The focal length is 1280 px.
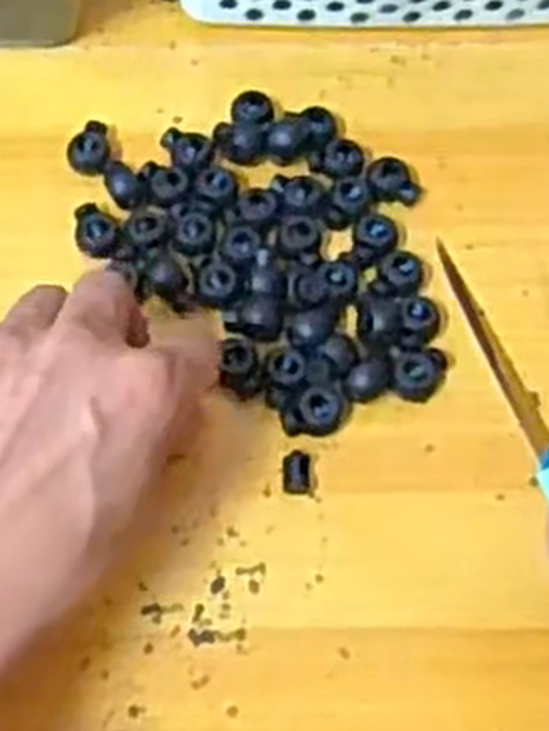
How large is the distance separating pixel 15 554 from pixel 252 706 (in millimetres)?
114

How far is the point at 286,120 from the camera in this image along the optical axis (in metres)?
0.51

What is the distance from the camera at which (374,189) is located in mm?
505

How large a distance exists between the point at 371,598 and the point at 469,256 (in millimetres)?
141

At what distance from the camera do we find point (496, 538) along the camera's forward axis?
0.46 m

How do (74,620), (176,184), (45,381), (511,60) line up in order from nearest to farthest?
1. (45,381)
2. (74,620)
3. (176,184)
4. (511,60)

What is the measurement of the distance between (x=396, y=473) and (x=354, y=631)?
58mm

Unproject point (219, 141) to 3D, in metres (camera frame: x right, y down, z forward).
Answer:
(-0.022, -0.090, 0.509)

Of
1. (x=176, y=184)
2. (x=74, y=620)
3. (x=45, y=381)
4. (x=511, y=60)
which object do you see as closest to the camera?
(x=45, y=381)

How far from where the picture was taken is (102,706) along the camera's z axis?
1.395ft

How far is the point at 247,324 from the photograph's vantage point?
1.557 feet

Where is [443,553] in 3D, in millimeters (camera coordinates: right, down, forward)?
(57, 63, 460)

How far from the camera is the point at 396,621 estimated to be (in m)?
0.45

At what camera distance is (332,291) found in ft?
1.57

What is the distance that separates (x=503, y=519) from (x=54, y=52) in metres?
0.26

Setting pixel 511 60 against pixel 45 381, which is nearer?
pixel 45 381

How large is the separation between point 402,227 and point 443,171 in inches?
1.53

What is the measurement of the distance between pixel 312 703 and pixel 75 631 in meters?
0.08

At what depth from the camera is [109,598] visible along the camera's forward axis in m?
0.44

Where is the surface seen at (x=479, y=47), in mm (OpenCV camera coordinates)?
(88, -137, 551)

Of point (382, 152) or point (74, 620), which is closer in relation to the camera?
point (74, 620)

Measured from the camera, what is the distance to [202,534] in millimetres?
452

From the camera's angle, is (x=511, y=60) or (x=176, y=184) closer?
(x=176, y=184)
